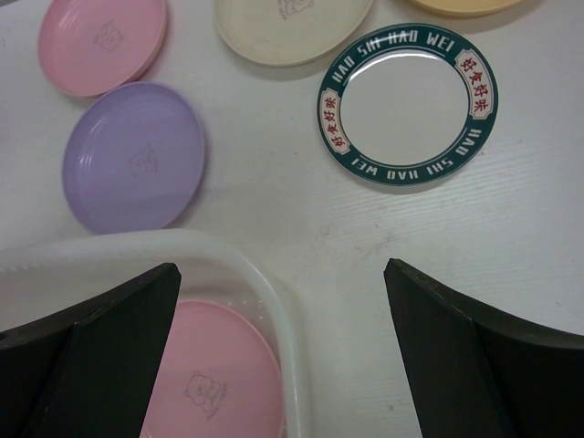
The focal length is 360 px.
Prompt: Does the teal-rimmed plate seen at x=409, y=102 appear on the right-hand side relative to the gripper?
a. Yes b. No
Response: a

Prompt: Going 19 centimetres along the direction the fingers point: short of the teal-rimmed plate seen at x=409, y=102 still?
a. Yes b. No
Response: a

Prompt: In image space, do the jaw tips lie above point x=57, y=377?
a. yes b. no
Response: a

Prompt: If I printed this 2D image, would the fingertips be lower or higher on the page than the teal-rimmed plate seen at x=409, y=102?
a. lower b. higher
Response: a

